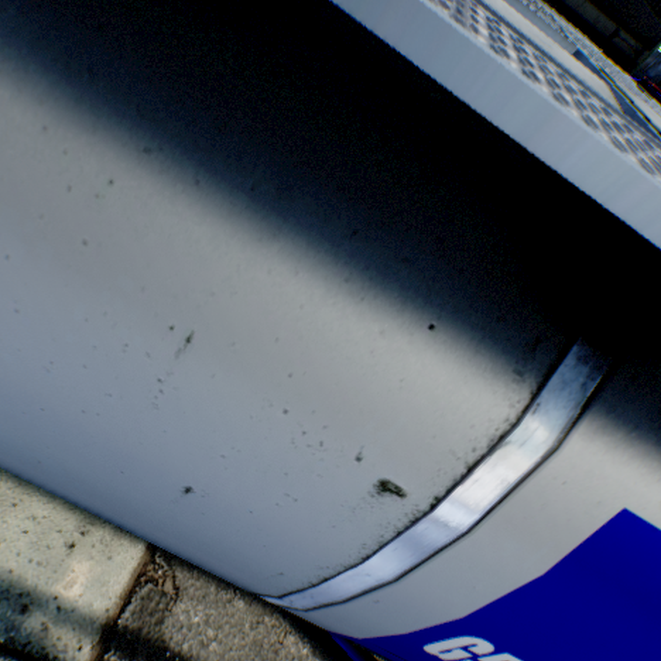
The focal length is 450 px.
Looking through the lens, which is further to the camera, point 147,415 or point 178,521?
point 178,521

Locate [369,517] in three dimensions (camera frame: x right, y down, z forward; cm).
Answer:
(11, 53, 128)

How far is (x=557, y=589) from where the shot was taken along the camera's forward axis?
4.39 ft

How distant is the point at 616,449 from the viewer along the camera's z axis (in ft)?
3.89

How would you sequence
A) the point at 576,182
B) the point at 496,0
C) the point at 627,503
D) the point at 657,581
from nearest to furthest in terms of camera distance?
the point at 576,182 < the point at 627,503 < the point at 657,581 < the point at 496,0

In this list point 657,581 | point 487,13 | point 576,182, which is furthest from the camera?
point 657,581

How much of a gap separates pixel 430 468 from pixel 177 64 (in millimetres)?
1100

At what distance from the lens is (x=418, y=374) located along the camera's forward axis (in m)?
1.09

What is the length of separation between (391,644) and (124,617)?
5.17 feet

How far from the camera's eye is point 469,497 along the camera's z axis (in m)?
1.22

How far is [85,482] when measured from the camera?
1.48 meters

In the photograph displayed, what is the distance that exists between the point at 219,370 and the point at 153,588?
86.8 inches

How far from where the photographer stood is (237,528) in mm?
1423

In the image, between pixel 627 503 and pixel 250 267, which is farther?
pixel 627 503

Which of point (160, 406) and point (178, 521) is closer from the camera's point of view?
point (160, 406)

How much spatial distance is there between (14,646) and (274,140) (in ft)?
8.90

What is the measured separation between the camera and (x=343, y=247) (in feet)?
3.34

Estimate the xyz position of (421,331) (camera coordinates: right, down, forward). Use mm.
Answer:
(210, 4, 1070)

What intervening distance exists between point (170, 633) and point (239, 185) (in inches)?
104

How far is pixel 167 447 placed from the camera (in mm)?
1230

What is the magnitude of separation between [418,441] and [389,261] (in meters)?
0.46

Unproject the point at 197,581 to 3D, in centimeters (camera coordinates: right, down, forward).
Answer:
(-83, 156, 272)

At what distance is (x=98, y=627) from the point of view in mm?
2330
